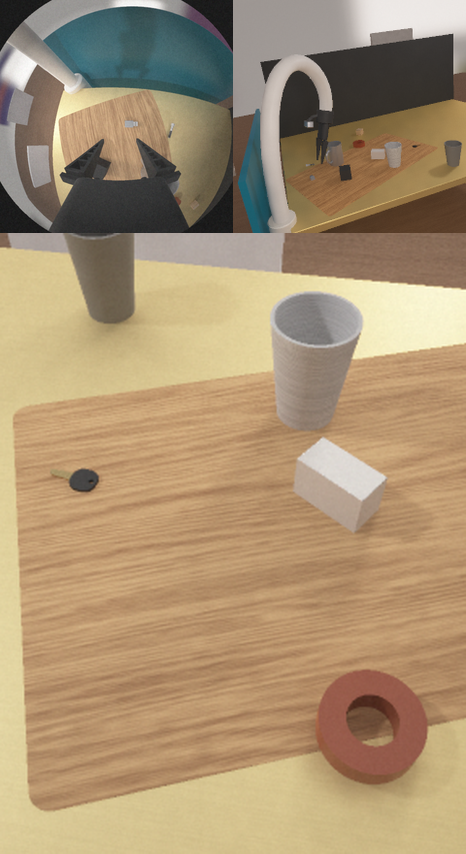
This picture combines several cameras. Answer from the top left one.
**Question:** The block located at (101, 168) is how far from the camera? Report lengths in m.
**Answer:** 0.166 m.

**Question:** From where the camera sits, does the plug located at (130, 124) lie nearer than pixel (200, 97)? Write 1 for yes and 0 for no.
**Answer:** 1

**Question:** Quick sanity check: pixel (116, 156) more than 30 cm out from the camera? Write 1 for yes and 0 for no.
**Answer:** 0

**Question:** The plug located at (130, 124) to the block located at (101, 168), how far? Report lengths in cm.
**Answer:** 13.4 cm.

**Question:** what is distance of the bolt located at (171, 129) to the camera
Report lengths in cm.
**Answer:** 19.0 cm.

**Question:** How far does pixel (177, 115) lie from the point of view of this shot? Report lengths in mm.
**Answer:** 203 mm.

